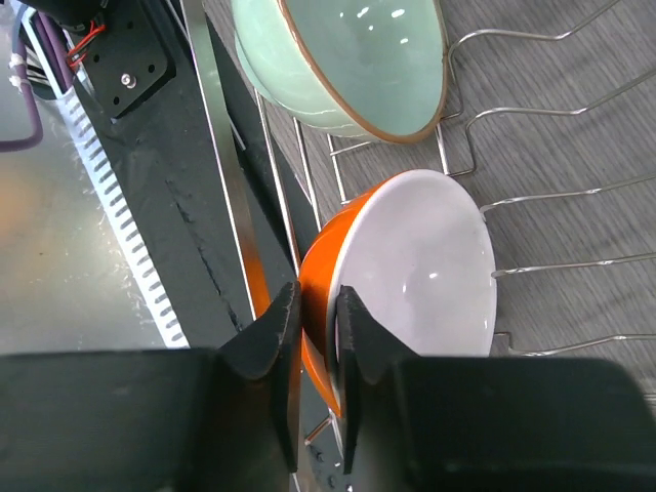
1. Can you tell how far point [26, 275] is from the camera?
36.3 cm
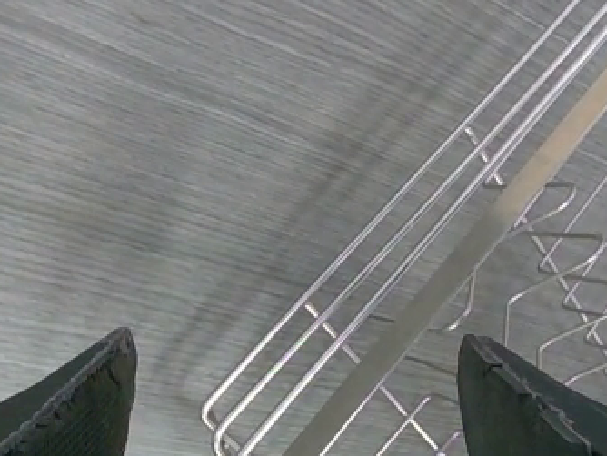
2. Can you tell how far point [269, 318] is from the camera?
32.0 cm
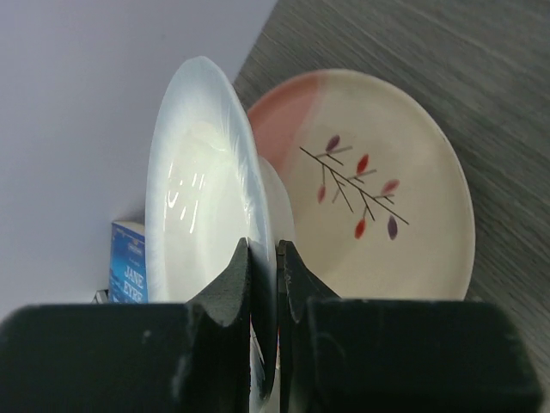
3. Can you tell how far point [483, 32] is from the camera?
17.2 cm
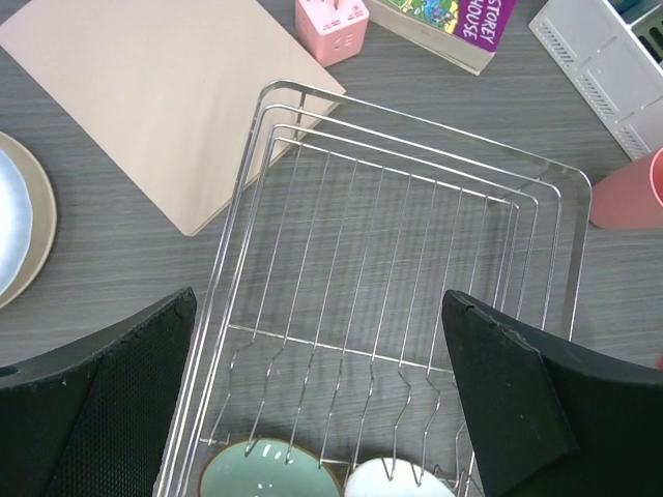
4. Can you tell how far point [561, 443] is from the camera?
7.7 cm
